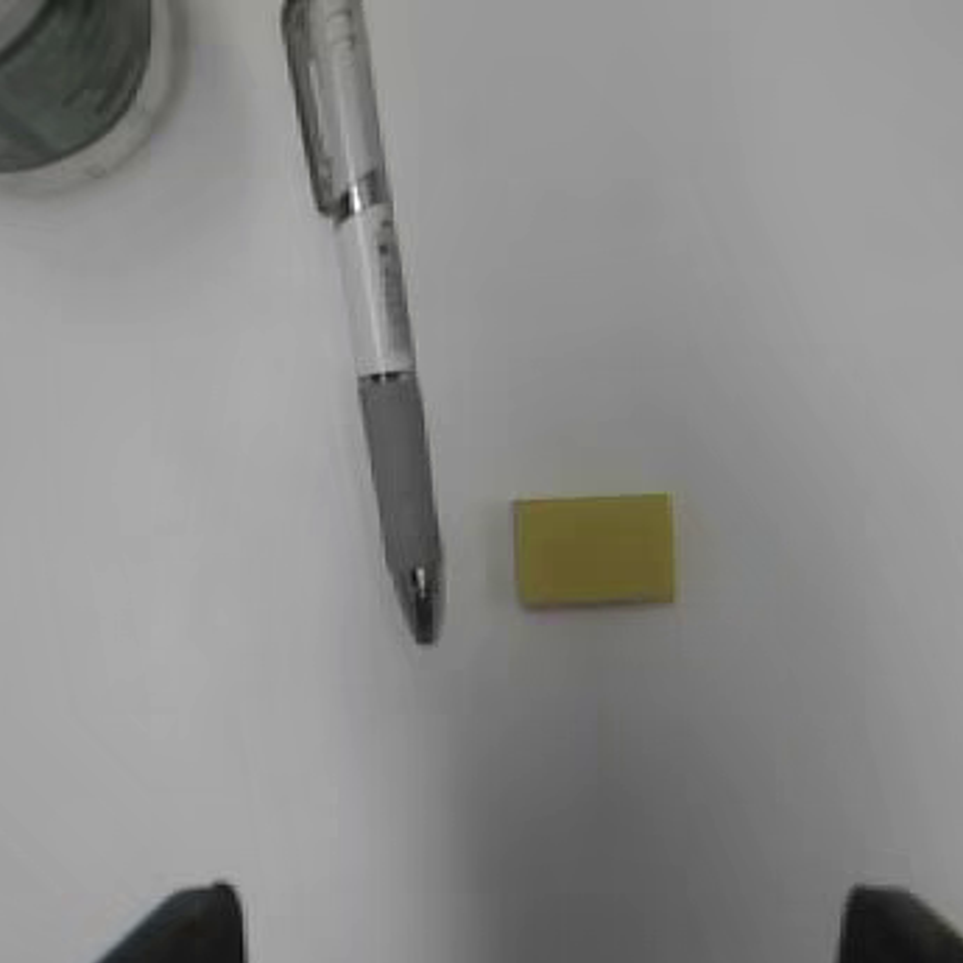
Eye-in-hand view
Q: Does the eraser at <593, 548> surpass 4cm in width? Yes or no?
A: No.
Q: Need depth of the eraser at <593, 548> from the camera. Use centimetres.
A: Depth: 27.4cm.
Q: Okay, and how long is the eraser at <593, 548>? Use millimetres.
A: About 33mm.
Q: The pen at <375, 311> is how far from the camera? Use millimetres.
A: The depth is 271mm.
